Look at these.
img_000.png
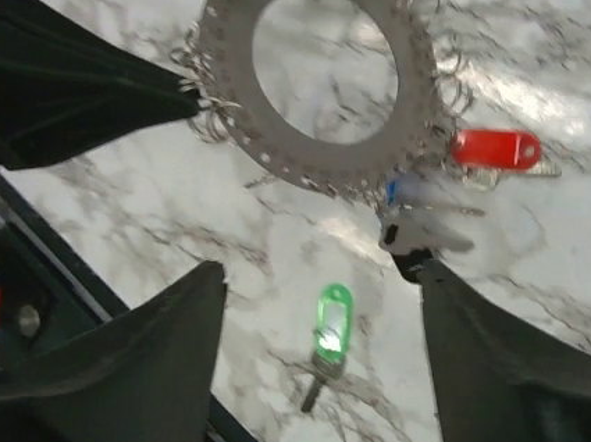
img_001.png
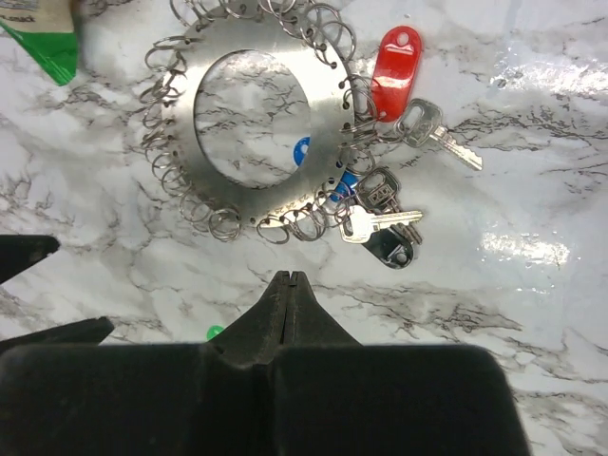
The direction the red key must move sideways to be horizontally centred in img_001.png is left.
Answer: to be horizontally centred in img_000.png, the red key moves left.
